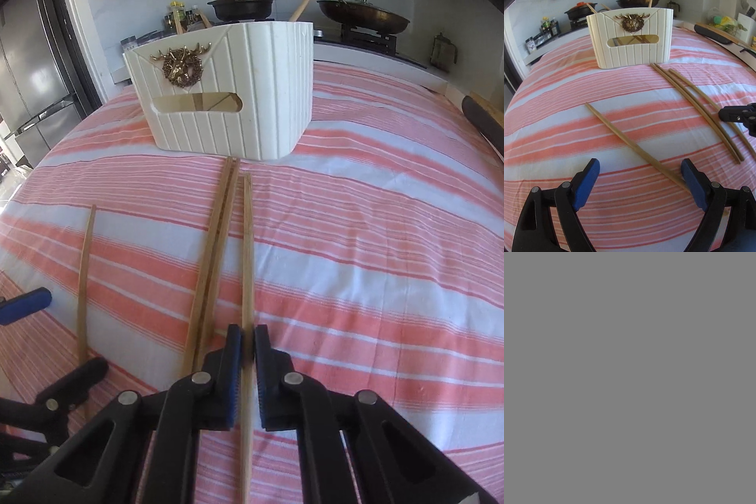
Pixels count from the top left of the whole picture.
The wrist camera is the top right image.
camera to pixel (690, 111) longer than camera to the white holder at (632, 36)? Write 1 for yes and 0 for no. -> 0
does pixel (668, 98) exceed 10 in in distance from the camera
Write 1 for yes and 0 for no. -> 0
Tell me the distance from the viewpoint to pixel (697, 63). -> 22.4 cm
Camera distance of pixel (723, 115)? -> 12.6 cm
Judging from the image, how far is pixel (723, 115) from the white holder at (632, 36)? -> 19.9 cm
